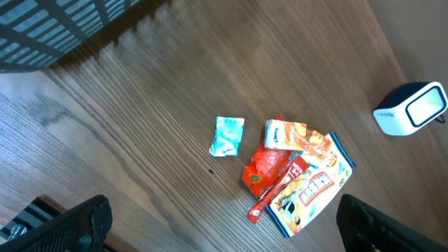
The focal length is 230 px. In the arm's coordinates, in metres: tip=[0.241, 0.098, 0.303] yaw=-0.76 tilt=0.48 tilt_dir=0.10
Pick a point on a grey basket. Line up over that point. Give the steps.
Grey basket: pixel (45, 25)
Going straight down, the gripper lands at: (164, 128)
Gap right in the image ≈ -0.113 m
Gap up in the image ≈ 0.112 m
Image right, in the arm's axes = (cos(yaw), sin(yaw)) = (cos(-0.76), sin(-0.76)) = (0.725, -0.689)
Image up, in the arm's axes = (-sin(yaw), cos(yaw)) = (0.689, 0.725)
Move = gap right * image right + gap up * image up = -0.113 * (0.725, -0.689) + 0.112 * (0.689, 0.725) = (-0.005, 0.159) m
Target = tip + move = (0.241, 0.098) + (-0.005, 0.159) = (0.236, 0.257) m
Length of the move = sqrt((-0.005)^2 + 0.159^2) = 0.159 m
Lined up before moving (within 0.02 m)? 0.159 >= 0.02, so no
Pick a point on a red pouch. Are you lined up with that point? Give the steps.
Red pouch: pixel (262, 172)
Going straight down, the gripper lands at: (164, 128)
Gap right in the image ≈ 0.176 m
Gap up in the image ≈ -0.085 m
Image right, in the arm's axes = (cos(yaw), sin(yaw)) = (cos(-0.76), sin(-0.76)) = (0.725, -0.689)
Image up, in the arm's axes = (-sin(yaw), cos(yaw)) = (0.689, 0.725)
Move = gap right * image right + gap up * image up = 0.176 * (0.725, -0.689) + (-0.085) * (0.689, 0.725) = (0.069, -0.183) m
Target = tip + move = (0.241, 0.098) + (0.069, -0.183) = (0.310, -0.085) m
Length of the move = sqrt(0.069^2 + (-0.183)^2) = 0.196 m
Lined up (within 0.02 m)? 0.196 >= 0.02, so no
